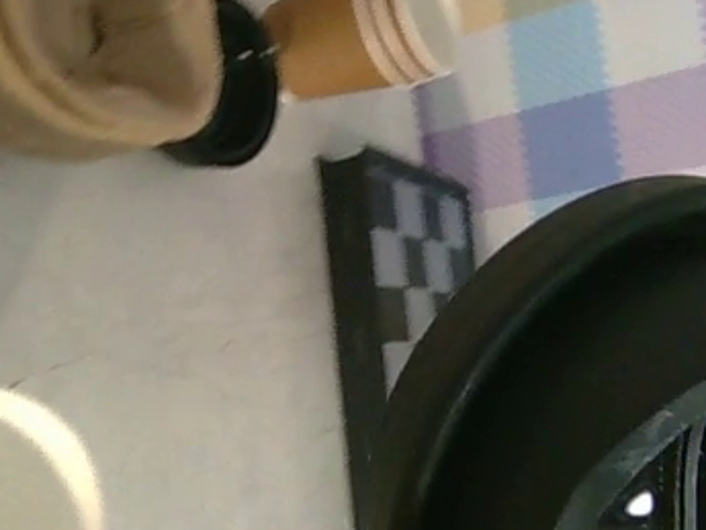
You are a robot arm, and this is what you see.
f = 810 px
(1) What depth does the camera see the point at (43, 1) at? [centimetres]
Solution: 32.7
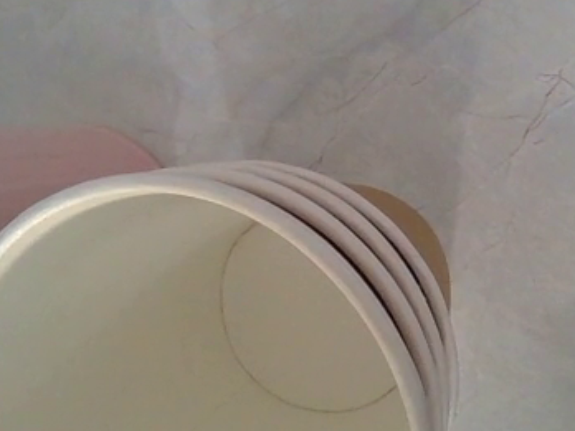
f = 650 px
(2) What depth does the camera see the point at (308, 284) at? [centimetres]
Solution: 20.4
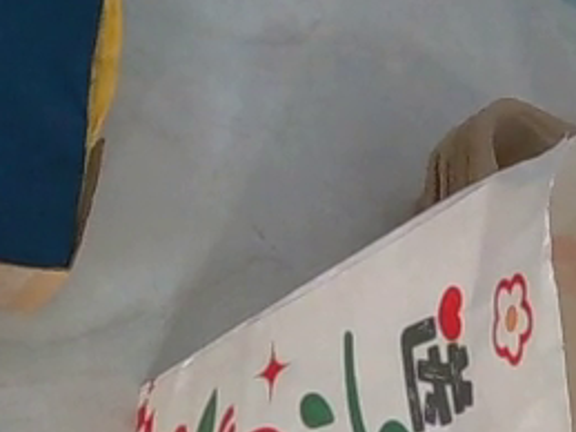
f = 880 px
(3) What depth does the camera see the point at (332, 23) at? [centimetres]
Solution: 51.6
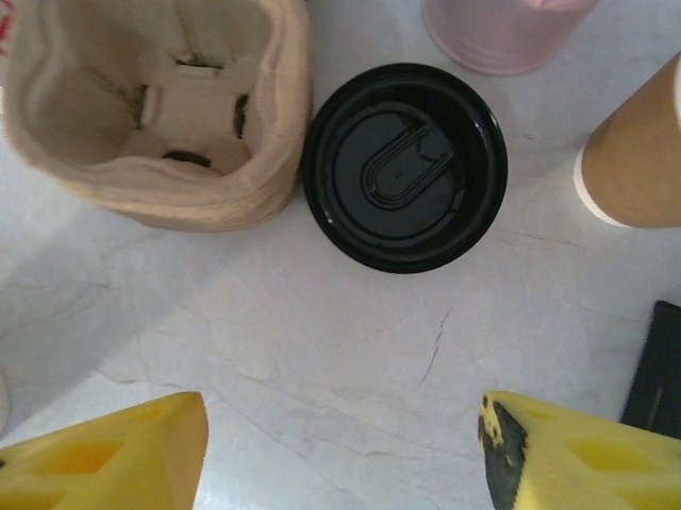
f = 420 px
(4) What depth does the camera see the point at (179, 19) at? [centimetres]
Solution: 17.1
